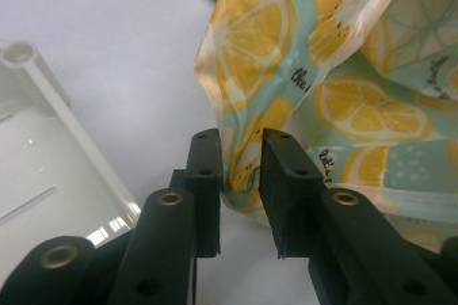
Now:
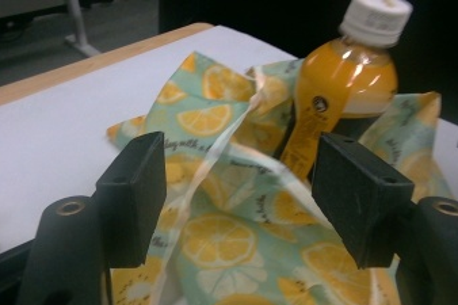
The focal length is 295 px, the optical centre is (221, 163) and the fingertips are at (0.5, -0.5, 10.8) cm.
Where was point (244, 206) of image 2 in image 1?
[413, 70]
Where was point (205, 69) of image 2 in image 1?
out of view
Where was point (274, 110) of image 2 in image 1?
out of view
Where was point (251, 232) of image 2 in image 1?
[419, 110]
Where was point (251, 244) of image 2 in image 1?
[422, 123]
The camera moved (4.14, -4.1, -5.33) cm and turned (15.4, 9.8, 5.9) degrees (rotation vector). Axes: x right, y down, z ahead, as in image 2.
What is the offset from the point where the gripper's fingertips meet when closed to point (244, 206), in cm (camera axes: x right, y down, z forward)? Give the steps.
Match in image 1: (413, 70)
Lens distortion: small
With the camera's turn undone = (413, 70) rotated by (-15.4, -9.8, -5.9) degrees = (335, 142)
Disparity in x = 335 - 244 = 91 px
Pixels from centre = 335 - 221 = 114 px
Depth = (focal length * move right - pixels from centre * move ahead) / disparity = (295 * 4.14 - 114 * (-5.33)) / 91 = (1221.3 - (-607.62)) / 91 = 1828.92 / 91 = 20.1 cm
Right of the camera = (x - centre x) * depth / focal length = (244 - 221) * 20.1 / 295 = 1.6 cm
Down from the camera = (y - centre y) * depth / focal length = (206 - 163) * 20.1 / 295 = 2.9 cm
From the fingertips = (right, down, depth) - fingertips = (1.6, 2.9, 20.1) - (0.5, -0.5, 10.8) = (1.1, 3.4, 9.3) cm
Between the fingers? no
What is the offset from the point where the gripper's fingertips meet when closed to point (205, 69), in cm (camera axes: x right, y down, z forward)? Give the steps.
Match in image 1: out of view, so can't triangulate
Depth ~ 20.8 cm
Right of the camera = (x - centre x) * depth / focal length = (205 - 221) * 20.8 / 295 = -1.1 cm
Down from the camera = (y - centre y) * depth / focal length = (69 - 163) * 20.8 / 295 = -6.6 cm
From the fingertips = (right, down, depth) - fingertips = (-1.1, -6.6, 20.8) - (0.5, -0.5, 10.8) = (-1.6, -6.1, 10.0) cm
Between the fingers? no
